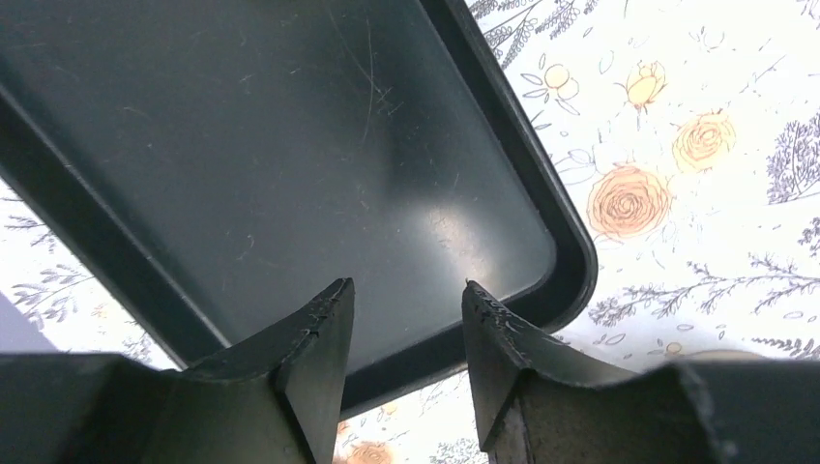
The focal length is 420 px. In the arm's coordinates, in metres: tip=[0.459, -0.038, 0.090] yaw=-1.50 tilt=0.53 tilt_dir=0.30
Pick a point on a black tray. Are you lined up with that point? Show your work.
Black tray: at (260, 149)
Going straight down, the gripper lands at: (426, 222)
Error right in the image ≈ -0.088 m
Error up in the image ≈ 0.036 m
Image right, in the arm's axes = (cos(yaw), sin(yaw)) = (cos(-1.50), sin(-1.50)) = (0.071, -0.997)
Image up, in the arm's axes = (-sin(yaw), cos(yaw)) = (0.997, 0.071)
Move = error right · image right + error up · image up = -0.088 · (0.071, -0.997) + 0.036 · (0.997, 0.071) = (0.030, 0.090) m
Goal = tip + move = (0.459, -0.038) + (0.030, 0.090) = (0.489, 0.052) m
Length of the move = √(0.030² + 0.090²) = 0.095 m
Lined up (within 0.02 m)? 0.095 ≥ 0.02, so no
